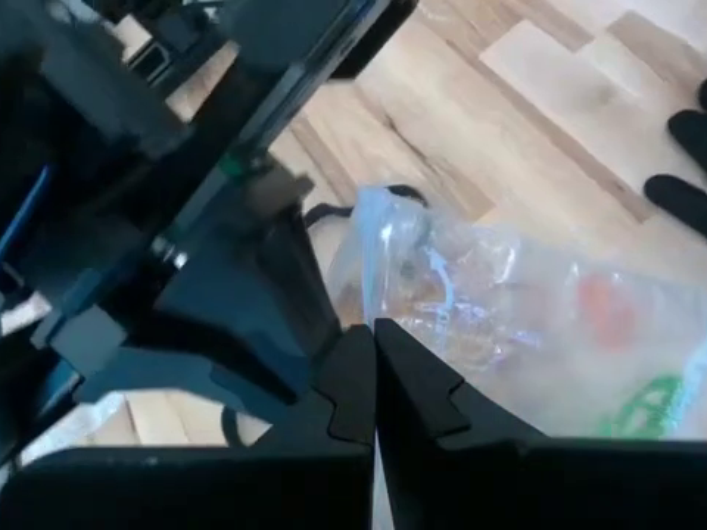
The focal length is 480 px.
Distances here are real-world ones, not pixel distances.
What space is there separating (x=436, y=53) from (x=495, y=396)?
26.6 centimetres

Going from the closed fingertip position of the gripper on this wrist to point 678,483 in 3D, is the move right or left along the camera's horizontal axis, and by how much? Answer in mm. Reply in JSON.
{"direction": "right", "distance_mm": 20}

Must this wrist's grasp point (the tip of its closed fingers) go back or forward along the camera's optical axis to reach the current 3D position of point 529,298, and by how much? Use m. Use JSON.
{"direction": "forward", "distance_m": 0.190}

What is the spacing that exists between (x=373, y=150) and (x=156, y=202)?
289mm

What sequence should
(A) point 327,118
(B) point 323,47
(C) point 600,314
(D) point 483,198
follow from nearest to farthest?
(B) point 323,47 → (C) point 600,314 → (D) point 483,198 → (A) point 327,118

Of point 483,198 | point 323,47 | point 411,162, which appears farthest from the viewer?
point 411,162

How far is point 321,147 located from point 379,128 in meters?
0.051

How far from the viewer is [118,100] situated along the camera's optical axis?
0.105 metres

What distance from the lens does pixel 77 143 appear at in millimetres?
99

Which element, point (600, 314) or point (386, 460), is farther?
point (600, 314)

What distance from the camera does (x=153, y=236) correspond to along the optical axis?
0.372 feet

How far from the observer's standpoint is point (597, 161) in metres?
0.310

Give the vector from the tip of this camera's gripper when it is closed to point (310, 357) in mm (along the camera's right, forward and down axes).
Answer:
(-15, 12, 5)

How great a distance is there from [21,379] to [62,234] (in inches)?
2.20

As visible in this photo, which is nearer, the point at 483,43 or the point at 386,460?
the point at 386,460

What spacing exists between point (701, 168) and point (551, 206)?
80 mm

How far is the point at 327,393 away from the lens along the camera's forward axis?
0.231ft

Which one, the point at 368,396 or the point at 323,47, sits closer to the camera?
the point at 368,396

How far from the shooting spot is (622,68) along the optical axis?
0.322m

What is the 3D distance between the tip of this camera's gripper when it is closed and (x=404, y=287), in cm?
21.5

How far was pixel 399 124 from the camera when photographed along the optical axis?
1.241ft

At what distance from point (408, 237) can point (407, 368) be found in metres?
0.255

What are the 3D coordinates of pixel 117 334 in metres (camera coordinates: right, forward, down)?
(-0.058, 0.114, 0.017)

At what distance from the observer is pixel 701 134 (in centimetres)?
27.8

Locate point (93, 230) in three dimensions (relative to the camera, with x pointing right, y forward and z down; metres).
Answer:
(-0.062, 0.110, -0.008)

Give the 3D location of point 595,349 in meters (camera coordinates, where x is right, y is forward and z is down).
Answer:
(0.137, 0.278, 0.048)

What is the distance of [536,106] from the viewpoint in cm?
33.8
